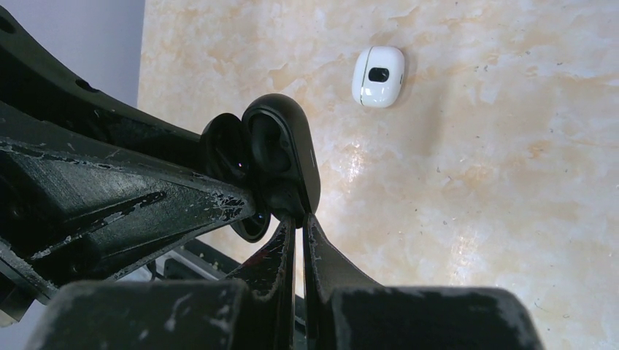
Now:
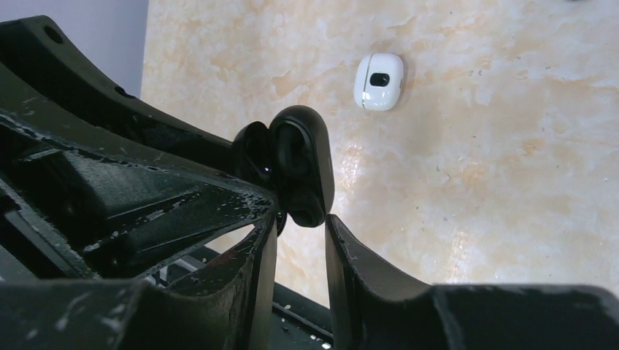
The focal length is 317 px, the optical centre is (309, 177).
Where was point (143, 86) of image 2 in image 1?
[141, 77]
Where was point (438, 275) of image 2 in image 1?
[436, 281]
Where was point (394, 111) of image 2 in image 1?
[394, 108]
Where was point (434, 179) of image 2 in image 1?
[434, 181]
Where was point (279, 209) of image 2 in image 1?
moved
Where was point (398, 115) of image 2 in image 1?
[398, 112]
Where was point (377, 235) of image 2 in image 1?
[374, 237]
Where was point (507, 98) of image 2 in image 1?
[514, 96]
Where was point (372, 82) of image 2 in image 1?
[371, 77]
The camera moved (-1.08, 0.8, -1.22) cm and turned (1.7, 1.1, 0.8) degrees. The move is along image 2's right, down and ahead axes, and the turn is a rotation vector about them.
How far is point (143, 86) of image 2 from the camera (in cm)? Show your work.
Match in image 1: (141, 77)
Lens distortion: small
Corrected for the turn = (141, 77) rotated by (-1.7, -1.1, -0.8) degrees = (133, 89)
Shift in x = 133 - 143 = -10 px
Pixels from centre = 133 - 309 = -176 px
Depth = (focal length · move right - pixels from centre · move ahead) / shift = (317 · (-1.08) - (-176) · (-1.22)) / (-10) = (-342.36 - 214.72) / (-10) = -557.08 / (-10) = 55.7 cm
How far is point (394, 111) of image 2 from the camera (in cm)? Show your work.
Match in image 1: (394, 108)
Lens distortion: small
Corrected for the turn = (394, 108) rotated by (-1.7, -1.1, -0.8) degrees = (386, 117)
Shift in x = 386 - 394 = -8 px, too small to triangulate
Estimated depth ≈ 30.9 cm
